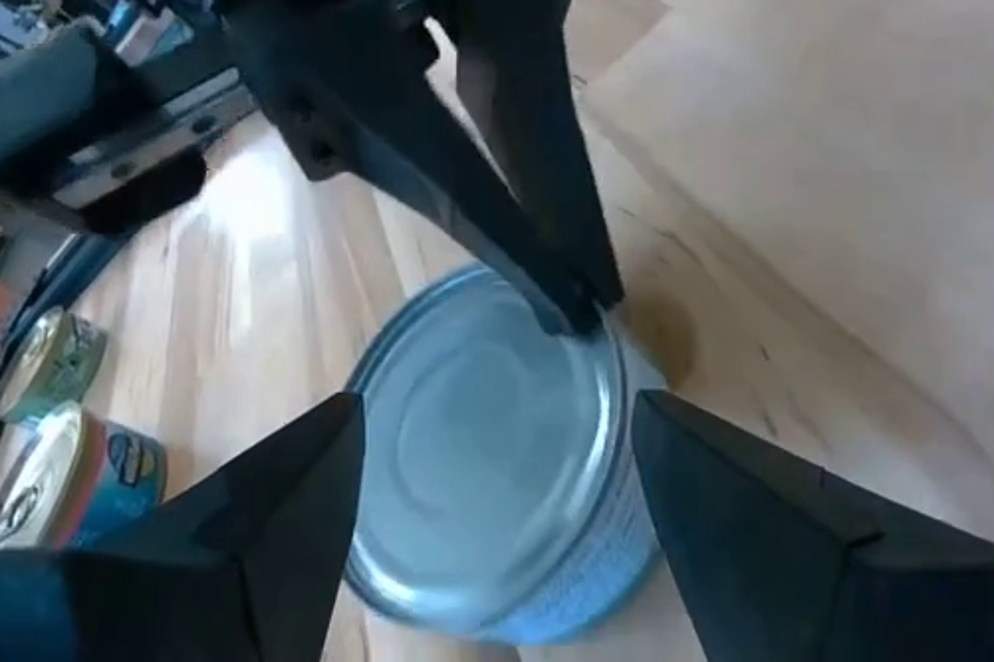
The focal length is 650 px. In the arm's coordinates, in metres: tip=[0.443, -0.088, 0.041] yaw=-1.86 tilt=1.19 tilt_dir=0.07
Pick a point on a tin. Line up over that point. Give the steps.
Tin: pixel (504, 540)
Going straight down, the gripper lands at: (600, 480)
Gap right in the picture ~ -0.024 m
Gap up in the picture ~ -0.006 m
Picture right, in the arm's axes = (cos(yaw), sin(yaw)) = (cos(-1.86), sin(-1.86)) = (-0.285, -0.958)
Picture up, in the arm's axes = (-sin(yaw), cos(yaw)) = (0.958, -0.285)
Move = gap right * picture right + gap up * picture up = -0.024 * (-0.285, -0.958) + (-0.006) * (0.958, -0.285) = (0.001, 0.025) m
Target = tip + move = (0.443, -0.088) + (0.001, 0.025) = (0.444, -0.063) m
Length of the move = sqrt(0.001**2 + 0.025**2) = 0.025 m
Lined up already (within 0.02 m)? 0.025 >= 0.02, so no
